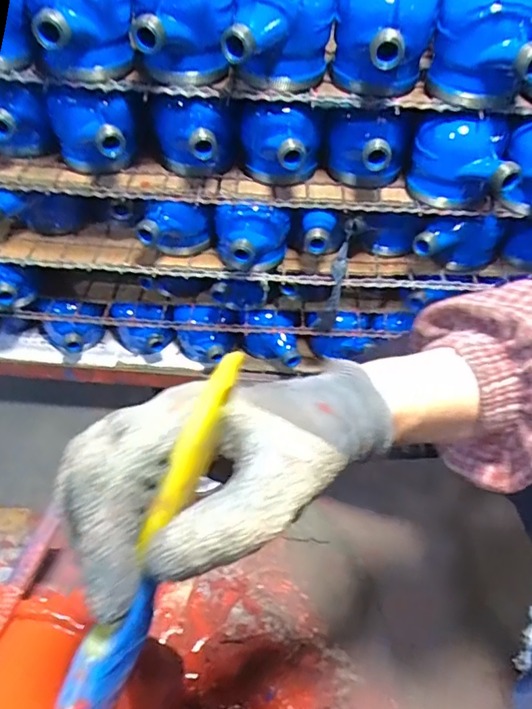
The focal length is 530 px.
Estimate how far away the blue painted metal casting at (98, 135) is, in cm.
50.5
